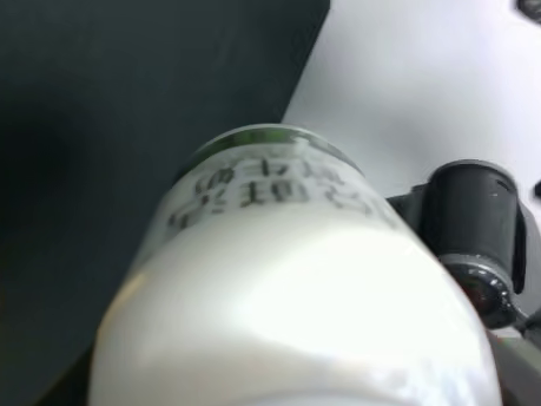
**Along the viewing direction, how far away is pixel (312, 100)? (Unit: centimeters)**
Depth: 76.1 cm.

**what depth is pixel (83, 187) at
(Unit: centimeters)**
It's about 37.8 cm away.

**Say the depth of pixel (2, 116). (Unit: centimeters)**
Looks like 32.6 cm.

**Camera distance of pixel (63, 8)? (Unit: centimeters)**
Somewhere near 35.6 cm.

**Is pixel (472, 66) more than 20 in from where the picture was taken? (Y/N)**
Y.

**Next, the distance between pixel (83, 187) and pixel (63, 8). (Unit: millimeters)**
Straight line: 91 mm.

